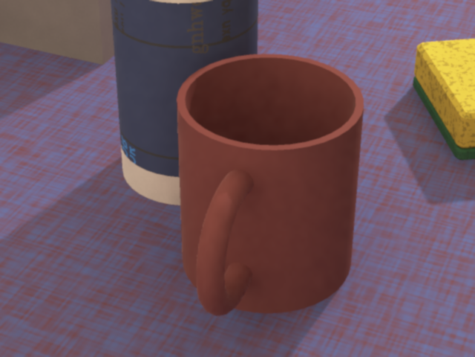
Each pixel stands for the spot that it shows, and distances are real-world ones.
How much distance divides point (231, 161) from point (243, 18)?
81mm

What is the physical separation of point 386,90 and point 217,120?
0.487 feet

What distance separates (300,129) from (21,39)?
0.700ft

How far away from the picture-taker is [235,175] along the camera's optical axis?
374 millimetres

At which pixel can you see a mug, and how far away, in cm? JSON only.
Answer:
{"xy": [269, 183], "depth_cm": 38.0}

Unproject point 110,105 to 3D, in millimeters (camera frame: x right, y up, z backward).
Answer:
(-64, 37, -541)

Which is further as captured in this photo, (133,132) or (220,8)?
(133,132)

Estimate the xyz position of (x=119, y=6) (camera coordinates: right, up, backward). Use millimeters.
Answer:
(-47, 69, -431)

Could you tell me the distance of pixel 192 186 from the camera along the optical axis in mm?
399

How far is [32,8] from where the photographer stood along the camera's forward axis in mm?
574

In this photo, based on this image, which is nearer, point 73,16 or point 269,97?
point 269,97

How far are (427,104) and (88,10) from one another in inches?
7.13

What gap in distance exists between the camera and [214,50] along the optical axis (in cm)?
43.1

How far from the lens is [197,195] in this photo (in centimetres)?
39.8

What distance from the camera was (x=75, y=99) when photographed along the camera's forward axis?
54.6 cm

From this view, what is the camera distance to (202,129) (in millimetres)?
383

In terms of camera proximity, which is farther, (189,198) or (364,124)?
(364,124)

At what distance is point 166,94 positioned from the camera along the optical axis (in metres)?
0.441
